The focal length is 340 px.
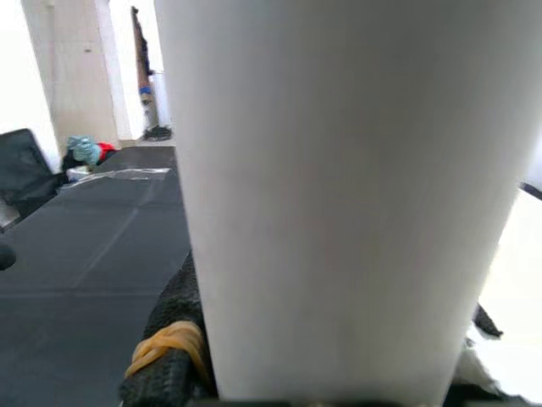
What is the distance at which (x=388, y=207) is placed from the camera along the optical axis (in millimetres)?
46

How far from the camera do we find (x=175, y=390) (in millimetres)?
64

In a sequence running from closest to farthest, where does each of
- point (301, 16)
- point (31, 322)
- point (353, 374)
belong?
point (301, 16)
point (353, 374)
point (31, 322)

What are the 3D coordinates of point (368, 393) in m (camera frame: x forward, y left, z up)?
(0.065, -0.019, -0.037)

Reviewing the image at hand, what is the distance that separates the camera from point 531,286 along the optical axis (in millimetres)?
298

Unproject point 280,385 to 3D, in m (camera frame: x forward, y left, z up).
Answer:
(0.065, -0.002, -0.036)

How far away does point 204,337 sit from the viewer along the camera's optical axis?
0.07 metres

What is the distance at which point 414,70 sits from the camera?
0.04m

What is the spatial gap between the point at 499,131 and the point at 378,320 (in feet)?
0.11

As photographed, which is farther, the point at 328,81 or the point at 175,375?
the point at 175,375

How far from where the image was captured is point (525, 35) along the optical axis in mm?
41

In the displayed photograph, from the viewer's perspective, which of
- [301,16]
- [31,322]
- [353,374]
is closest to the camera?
[301,16]

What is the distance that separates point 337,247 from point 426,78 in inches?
0.98

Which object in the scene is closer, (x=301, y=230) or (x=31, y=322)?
(x=301, y=230)

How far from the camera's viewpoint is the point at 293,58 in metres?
0.04

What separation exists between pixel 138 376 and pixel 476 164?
68 millimetres

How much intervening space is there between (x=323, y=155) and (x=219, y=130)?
1.5 centimetres

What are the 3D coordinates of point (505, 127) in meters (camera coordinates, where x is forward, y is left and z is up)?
(0.045, -0.031, 0.009)

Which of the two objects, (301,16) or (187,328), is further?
(187,328)

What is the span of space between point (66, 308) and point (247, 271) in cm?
31.9

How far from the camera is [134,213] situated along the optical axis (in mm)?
478

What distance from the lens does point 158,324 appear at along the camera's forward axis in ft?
0.23
